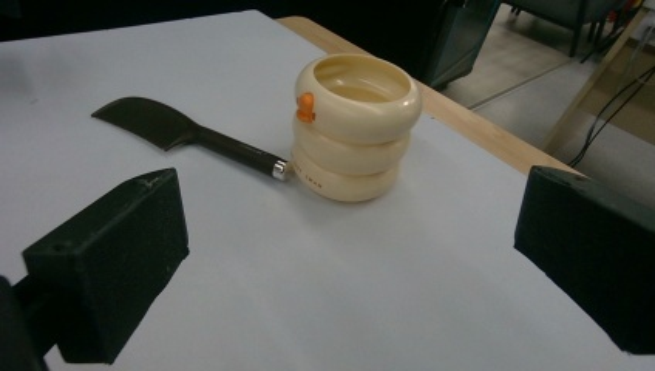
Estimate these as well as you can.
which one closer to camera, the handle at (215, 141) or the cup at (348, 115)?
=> Looking at the handle at (215, 141) and the cup at (348, 115), what sits nearer the lens is the cup.
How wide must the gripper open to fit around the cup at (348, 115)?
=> Side to side, the width of the cup at (348, 115) is about 9.5 centimeters.
